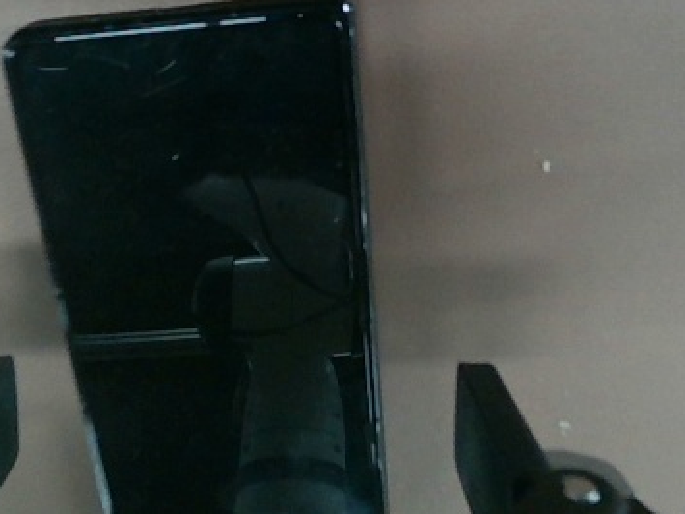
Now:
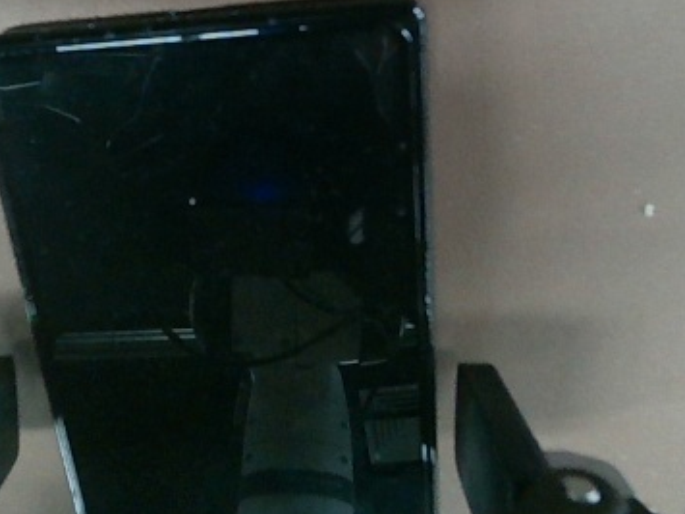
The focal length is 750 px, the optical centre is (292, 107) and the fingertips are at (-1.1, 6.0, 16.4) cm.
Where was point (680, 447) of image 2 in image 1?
[613, 384]
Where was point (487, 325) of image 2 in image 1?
[426, 269]
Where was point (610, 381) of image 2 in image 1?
[542, 322]
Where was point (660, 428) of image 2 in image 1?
[591, 365]
